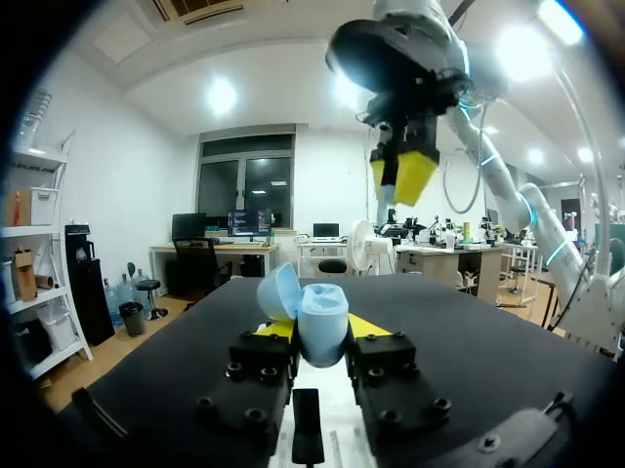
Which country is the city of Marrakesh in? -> Morocco
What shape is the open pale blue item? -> It is a small rounded case with a domed, flipped-open lid.
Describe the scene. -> A gripper with yellow fingertips holds a small pale blue case with its lid open above a dark tabletop. A white robot arm with another yellow-tipped gripper reaches in from the right. Behind them is a bright lab with desks, monitors, a window and white shelves.
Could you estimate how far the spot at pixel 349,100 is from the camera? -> ~208.5 cm
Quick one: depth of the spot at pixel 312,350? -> ~10.4 cm
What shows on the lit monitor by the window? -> Rows of text on a dark background
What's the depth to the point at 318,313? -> ~10.1 cm
